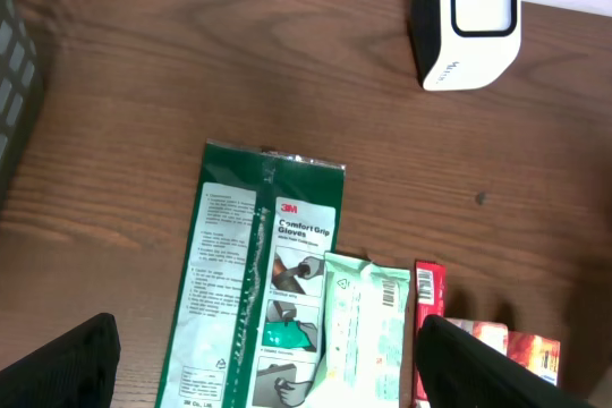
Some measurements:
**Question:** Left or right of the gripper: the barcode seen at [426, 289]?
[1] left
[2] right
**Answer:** [2] right

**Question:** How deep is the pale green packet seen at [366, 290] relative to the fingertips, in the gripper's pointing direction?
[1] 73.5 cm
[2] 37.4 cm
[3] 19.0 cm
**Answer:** [3] 19.0 cm

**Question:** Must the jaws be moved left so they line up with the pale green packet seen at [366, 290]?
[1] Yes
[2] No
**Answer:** [2] No

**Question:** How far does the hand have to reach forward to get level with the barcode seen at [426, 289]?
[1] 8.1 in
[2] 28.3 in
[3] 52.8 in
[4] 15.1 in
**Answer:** [1] 8.1 in

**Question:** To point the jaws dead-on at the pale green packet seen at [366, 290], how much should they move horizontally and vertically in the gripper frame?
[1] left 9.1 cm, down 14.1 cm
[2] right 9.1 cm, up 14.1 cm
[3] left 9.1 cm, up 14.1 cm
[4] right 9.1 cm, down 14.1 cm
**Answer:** [4] right 9.1 cm, down 14.1 cm

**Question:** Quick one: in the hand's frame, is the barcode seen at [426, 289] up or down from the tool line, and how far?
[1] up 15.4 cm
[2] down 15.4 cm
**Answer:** [2] down 15.4 cm

